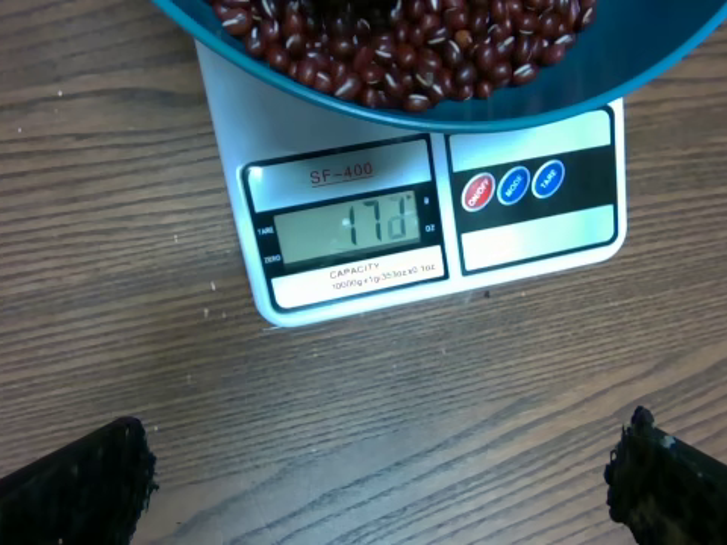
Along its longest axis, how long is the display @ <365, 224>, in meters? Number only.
0.052
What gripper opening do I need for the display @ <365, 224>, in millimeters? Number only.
18
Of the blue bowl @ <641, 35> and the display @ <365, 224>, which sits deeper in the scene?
display
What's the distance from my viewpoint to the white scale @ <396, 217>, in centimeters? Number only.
18.5
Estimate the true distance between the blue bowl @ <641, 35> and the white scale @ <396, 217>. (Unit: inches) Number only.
3.8
